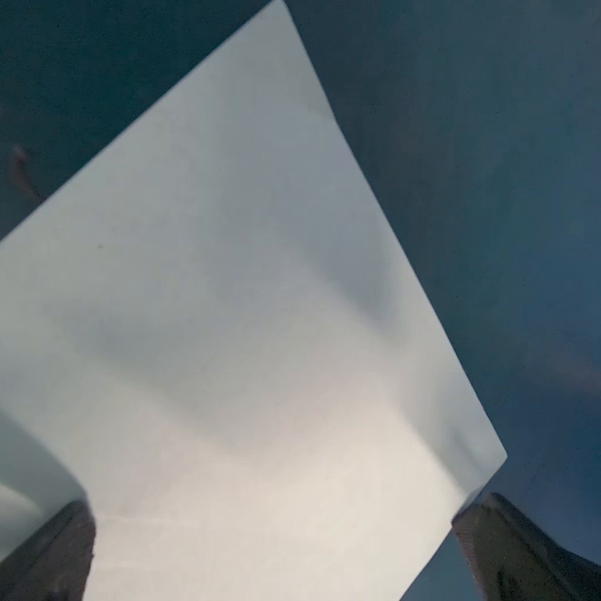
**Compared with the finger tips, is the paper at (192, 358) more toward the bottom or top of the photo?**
top

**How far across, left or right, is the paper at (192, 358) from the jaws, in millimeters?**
21 left

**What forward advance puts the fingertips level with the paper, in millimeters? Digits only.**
13

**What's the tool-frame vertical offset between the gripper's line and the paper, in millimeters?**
30 up

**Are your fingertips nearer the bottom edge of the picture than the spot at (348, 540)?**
no

